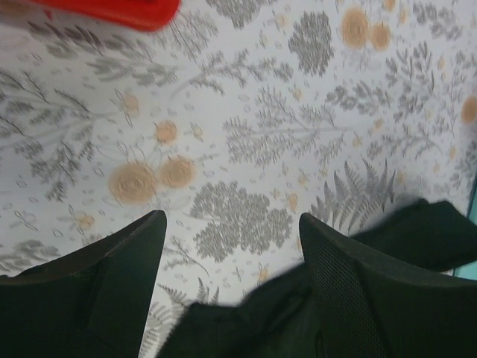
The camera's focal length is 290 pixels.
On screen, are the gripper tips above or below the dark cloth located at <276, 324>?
The gripper tips appear above the dark cloth located at <276, 324> in the image.
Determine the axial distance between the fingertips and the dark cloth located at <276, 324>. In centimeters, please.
About 1.5cm, forward only.
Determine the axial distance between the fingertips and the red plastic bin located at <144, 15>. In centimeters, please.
About 9.7cm, forward only.
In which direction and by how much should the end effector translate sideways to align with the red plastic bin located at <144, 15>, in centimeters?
Looks like 4.9cm to the left.
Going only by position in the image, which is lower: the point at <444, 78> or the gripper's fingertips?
The gripper's fingertips are lower in the image.
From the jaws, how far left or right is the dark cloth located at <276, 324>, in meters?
0.056m to the right.
